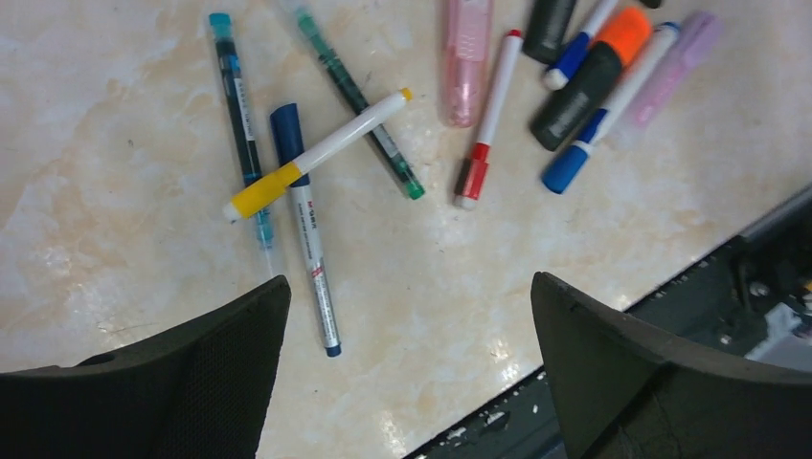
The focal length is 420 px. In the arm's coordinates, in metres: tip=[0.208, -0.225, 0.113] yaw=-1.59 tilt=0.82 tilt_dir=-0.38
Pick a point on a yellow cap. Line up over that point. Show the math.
Yellow cap: at (266, 190)
Where the gripper would land: (352, 244)
Gap right in the picture ≈ -0.047 m
Gap up in the picture ≈ 0.032 m
Picture right, in the arm's axes = (cos(yaw), sin(yaw)) = (cos(-1.59), sin(-1.59)) = (-0.019, -1.000)
Picture up, in the arm's axes = (-sin(yaw), cos(yaw)) = (1.000, -0.019)
Move = gap right × picture right + gap up × picture up = -0.047 × (-0.019, -1.000) + 0.032 × (1.000, -0.019) = (0.033, 0.046) m
Goal = tip + move = (0.208, -0.225) + (0.033, 0.046) = (0.241, -0.179) m
Length of the move = √(0.033² + 0.046²) = 0.057 m
Lined up already (within 0.02 m)? 0.057 ≥ 0.02, so no
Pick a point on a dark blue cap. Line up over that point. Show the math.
Dark blue cap: at (285, 131)
Where the gripper would land: (352, 244)
Gap right in the picture ≈ -0.036 m
Gap up in the picture ≈ 0.061 m
Picture right, in the arm's axes = (cos(yaw), sin(yaw)) = (cos(-1.59), sin(-1.59)) = (-0.019, -1.000)
Picture up, in the arm's axes = (-sin(yaw), cos(yaw)) = (1.000, -0.019)
Move = gap right × picture right + gap up × picture up = -0.036 × (-0.019, -1.000) + 0.061 × (1.000, -0.019) = (0.062, 0.035) m
Goal = tip + move = (0.208, -0.225) + (0.062, 0.035) = (0.270, -0.190) m
Length of the move = √(0.062² + 0.035²) = 0.071 m
Lined up already (within 0.02 m)? 0.071 ≥ 0.02, so no
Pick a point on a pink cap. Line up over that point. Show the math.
Pink cap: at (472, 31)
Where the gripper would land: (352, 244)
Gap right in the picture ≈ 0.065 m
Gap up in the picture ≈ 0.120 m
Picture right, in the arm's axes = (cos(yaw), sin(yaw)) = (cos(-1.59), sin(-1.59)) = (-0.019, -1.000)
Picture up, in the arm's axes = (-sin(yaw), cos(yaw)) = (1.000, -0.019)
Move = gap right × picture right + gap up × picture up = 0.065 × (-0.019, -1.000) + 0.120 × (1.000, -0.019) = (0.119, -0.067) m
Goal = tip + move = (0.208, -0.225) + (0.119, -0.067) = (0.327, -0.292) m
Length of the move = √(0.119² + (-0.067)²) = 0.137 m
Lined up already (within 0.02 m)? 0.137 ≥ 0.02, so no
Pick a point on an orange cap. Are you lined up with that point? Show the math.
Orange cap: at (624, 33)
Where the gripper would land: (352, 244)
Gap right in the picture ≈ 0.174 m
Gap up in the picture ≈ 0.132 m
Picture right, in the arm's axes = (cos(yaw), sin(yaw)) = (cos(-1.59), sin(-1.59)) = (-0.019, -1.000)
Picture up, in the arm's axes = (-sin(yaw), cos(yaw)) = (1.000, -0.019)
Move = gap right × picture right + gap up × picture up = 0.174 × (-0.019, -1.000) + 0.132 × (1.000, -0.019) = (0.129, -0.177) m
Goal = tip + move = (0.208, -0.225) + (0.129, -0.177) = (0.337, -0.402) m
Length of the move = √(0.129² + (-0.177)²) = 0.219 m
Lined up (within 0.02 m)? 0.219 ≥ 0.02, so no
